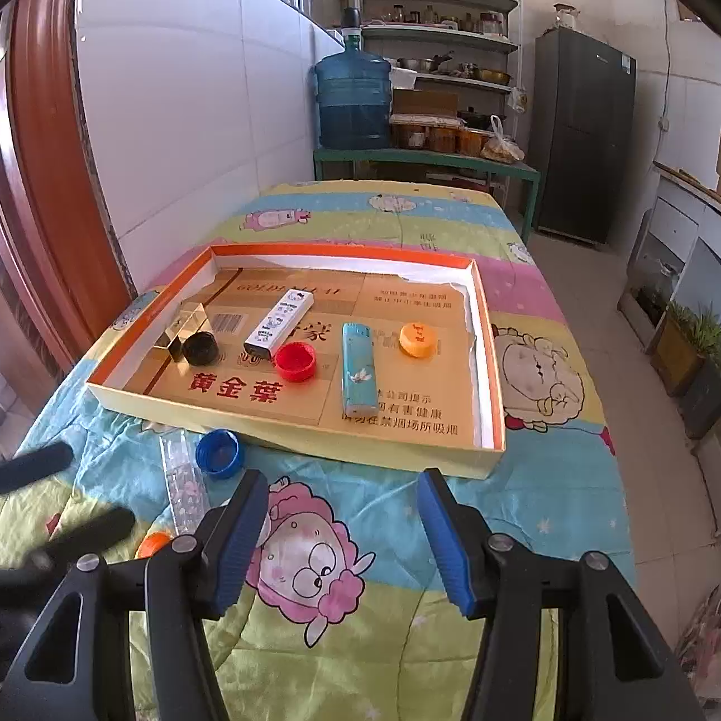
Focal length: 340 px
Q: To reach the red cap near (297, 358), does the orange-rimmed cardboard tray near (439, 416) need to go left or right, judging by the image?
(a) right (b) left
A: (b) left
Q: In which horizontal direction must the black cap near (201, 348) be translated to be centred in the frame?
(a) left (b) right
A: (b) right
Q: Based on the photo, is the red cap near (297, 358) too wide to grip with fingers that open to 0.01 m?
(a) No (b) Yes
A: (b) Yes
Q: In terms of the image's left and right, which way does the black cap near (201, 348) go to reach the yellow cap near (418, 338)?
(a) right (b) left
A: (a) right
